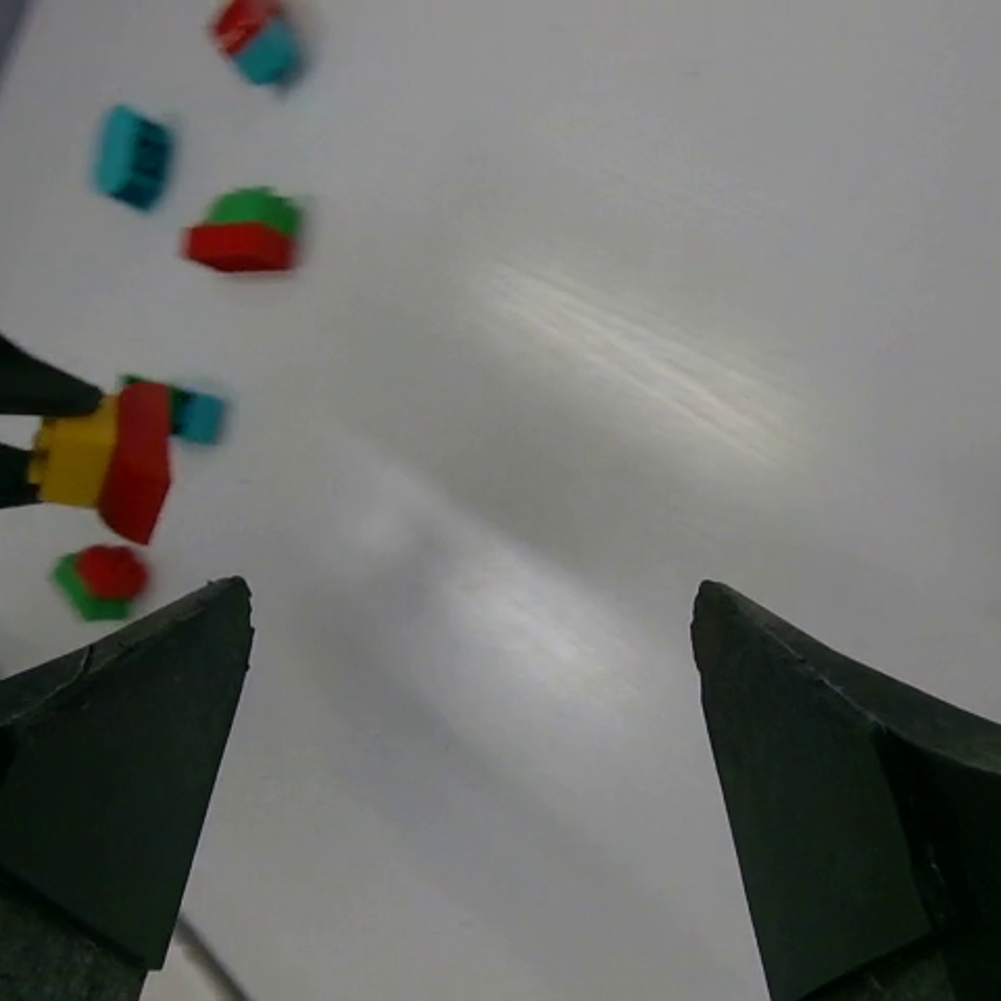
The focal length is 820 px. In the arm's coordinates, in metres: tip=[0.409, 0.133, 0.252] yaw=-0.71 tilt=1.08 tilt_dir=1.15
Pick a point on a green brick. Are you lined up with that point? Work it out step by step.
Green brick: at (247, 203)
Where the gripper would land if lowered vertically: (747, 601)
Offset right in the picture ~ -0.272 m
Offset up in the picture ~ 0.233 m
Picture right, in the arm's axes = (cos(yaw), sin(yaw)) = (cos(-0.71), sin(-0.71)) = (0.758, -0.652)
Picture up, in the arm's axes = (-sin(yaw), cos(yaw)) = (0.652, 0.758)
Move = offset right * picture right + offset up * picture up = -0.272 * (0.758, -0.652) + 0.233 * (0.652, 0.758) = (-0.054, 0.354) m
New position = tip + move = (0.409, 0.133) + (-0.054, 0.354) = (0.355, 0.487) m
Length of the move = sqrt((-0.054)**2 + 0.354**2) = 0.358 m
Lined up (within 0.02 m)? 0.358 >= 0.02, so no
